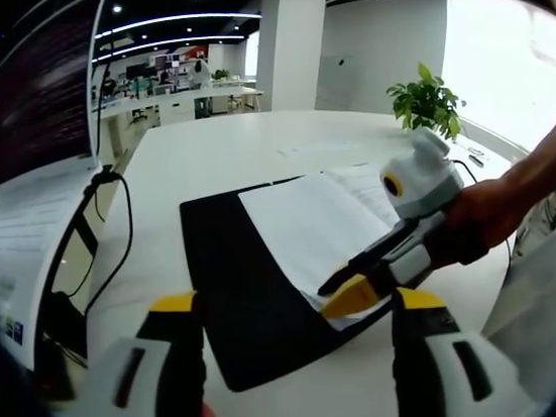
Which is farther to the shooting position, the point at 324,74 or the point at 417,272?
the point at 324,74

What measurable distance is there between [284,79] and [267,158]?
2.54 meters

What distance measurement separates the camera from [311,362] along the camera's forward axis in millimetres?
164

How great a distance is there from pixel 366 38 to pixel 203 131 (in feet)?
10.09

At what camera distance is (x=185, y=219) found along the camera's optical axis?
13.06 inches

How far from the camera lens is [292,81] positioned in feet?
8.40

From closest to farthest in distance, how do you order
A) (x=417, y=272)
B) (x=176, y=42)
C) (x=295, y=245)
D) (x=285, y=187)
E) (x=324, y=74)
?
(x=417, y=272) → (x=295, y=245) → (x=285, y=187) → (x=324, y=74) → (x=176, y=42)

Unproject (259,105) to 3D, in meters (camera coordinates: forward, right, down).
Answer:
(2.897, -0.294, -1.521)

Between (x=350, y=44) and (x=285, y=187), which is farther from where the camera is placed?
(x=350, y=44)

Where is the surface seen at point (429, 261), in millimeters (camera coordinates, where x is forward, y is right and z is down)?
(141, 125, 46)

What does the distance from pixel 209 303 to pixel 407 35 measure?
10.602 feet

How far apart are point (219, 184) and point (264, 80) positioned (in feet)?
9.17

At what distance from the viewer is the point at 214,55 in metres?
5.55

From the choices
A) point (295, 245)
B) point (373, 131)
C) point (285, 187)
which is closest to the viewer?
point (295, 245)

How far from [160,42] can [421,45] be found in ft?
23.02

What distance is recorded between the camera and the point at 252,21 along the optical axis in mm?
4531

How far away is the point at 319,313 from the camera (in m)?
0.21

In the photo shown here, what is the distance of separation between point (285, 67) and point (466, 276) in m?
2.95

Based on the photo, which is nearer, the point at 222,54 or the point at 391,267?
the point at 391,267

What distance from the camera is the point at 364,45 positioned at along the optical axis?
227.1 centimetres

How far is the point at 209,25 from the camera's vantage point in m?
4.52

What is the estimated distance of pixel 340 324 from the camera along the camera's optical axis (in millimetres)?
195

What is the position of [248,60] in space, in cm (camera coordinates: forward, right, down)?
(561.1, -105.8, -474.1)
